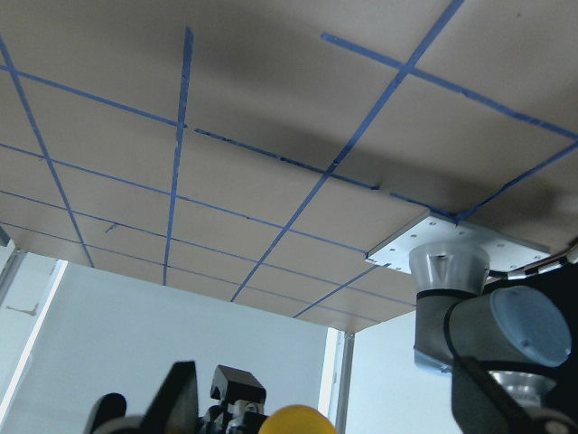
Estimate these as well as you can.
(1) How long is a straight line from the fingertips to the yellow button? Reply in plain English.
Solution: It's 4.4cm.
